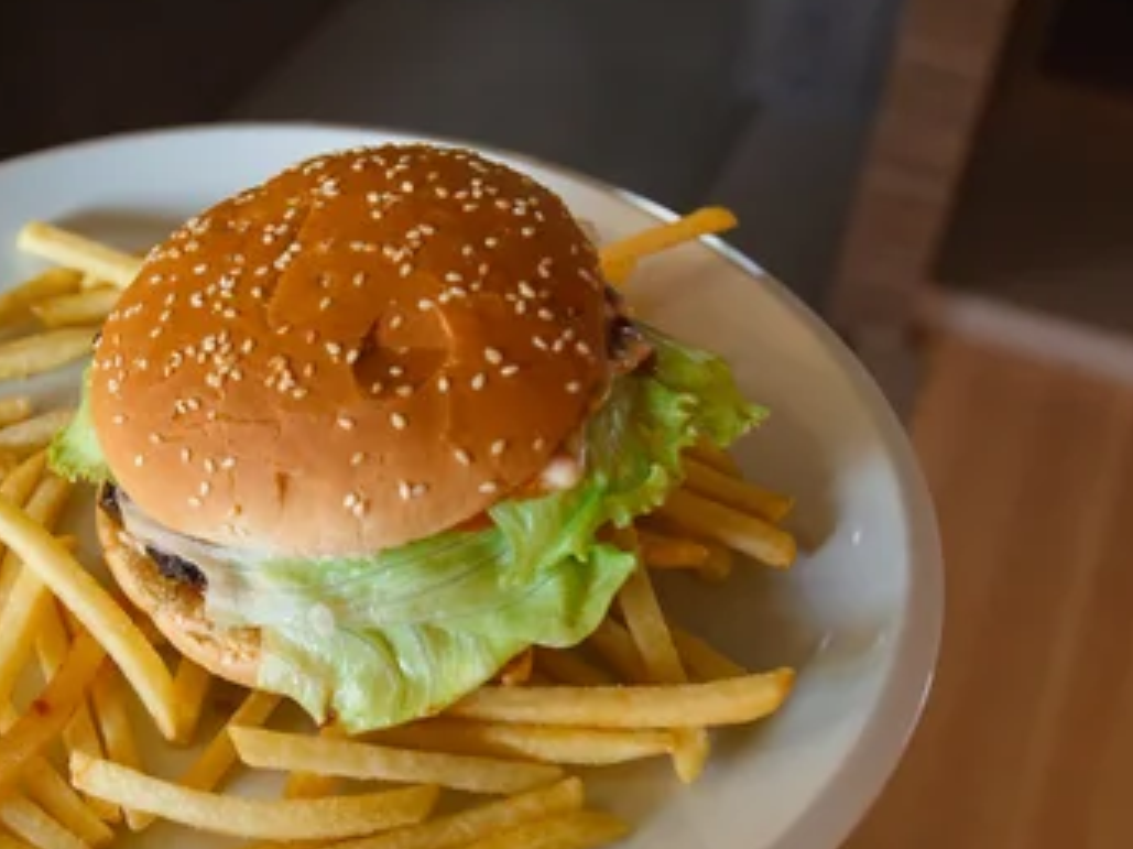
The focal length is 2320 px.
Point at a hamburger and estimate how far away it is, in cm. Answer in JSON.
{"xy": [381, 431], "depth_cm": 43.2}
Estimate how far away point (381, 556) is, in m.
0.443
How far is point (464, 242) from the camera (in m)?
0.456
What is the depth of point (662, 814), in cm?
43.4
